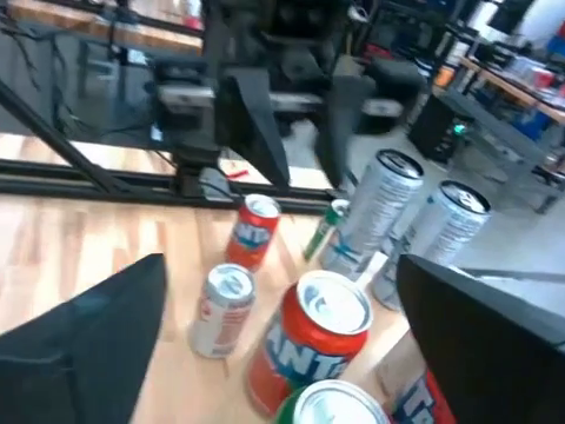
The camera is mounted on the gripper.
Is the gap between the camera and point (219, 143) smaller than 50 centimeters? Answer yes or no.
Yes.
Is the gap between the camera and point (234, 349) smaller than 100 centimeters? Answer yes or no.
Yes.
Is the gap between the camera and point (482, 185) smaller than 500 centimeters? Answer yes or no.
Yes.
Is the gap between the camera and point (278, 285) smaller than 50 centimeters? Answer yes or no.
No.
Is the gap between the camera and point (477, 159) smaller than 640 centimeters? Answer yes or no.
Yes.
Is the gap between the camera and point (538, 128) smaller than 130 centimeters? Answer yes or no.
No.
